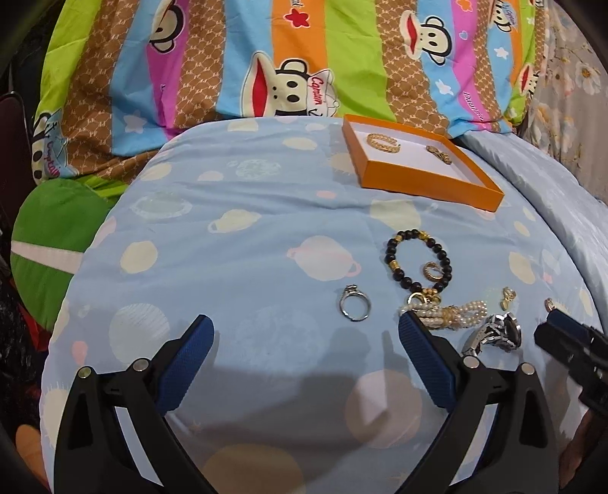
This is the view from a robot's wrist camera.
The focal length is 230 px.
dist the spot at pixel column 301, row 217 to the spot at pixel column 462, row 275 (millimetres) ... 148
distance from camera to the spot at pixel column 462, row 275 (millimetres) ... 162
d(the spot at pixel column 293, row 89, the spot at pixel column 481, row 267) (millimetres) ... 458
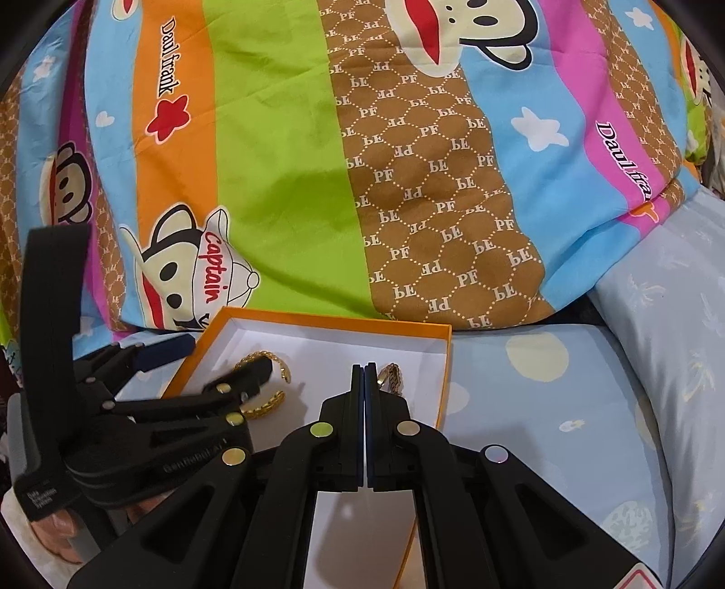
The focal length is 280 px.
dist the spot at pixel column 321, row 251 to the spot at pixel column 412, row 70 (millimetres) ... 219
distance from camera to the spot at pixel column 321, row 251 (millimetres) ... 259
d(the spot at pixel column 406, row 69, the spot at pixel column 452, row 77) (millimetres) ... 50
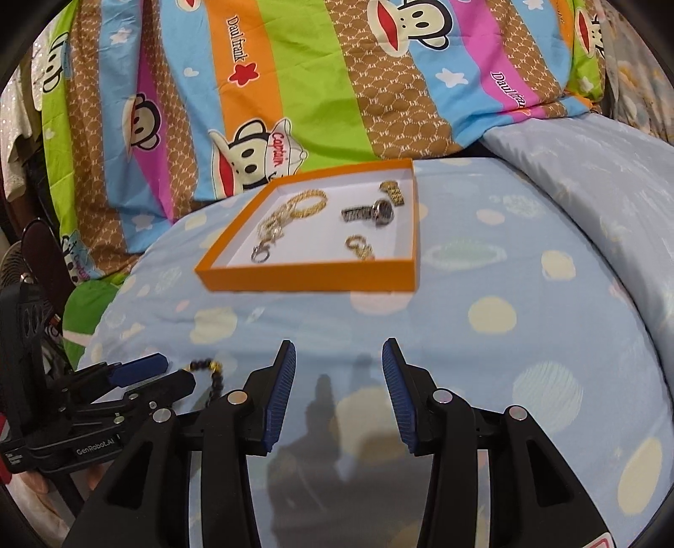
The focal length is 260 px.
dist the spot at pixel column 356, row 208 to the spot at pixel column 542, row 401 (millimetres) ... 244
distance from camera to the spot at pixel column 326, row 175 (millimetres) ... 342
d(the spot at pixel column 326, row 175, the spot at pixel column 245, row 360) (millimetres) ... 269
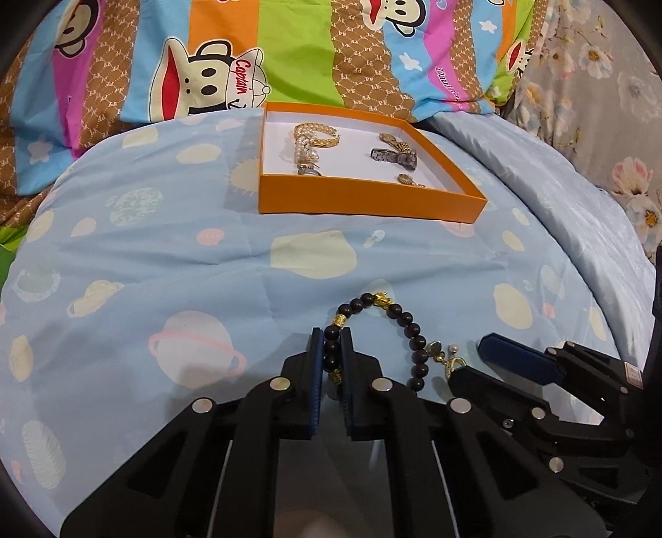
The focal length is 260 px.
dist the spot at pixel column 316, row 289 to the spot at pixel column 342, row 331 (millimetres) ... 36
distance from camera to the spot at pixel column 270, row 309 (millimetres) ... 131
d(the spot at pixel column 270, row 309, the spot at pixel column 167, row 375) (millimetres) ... 66
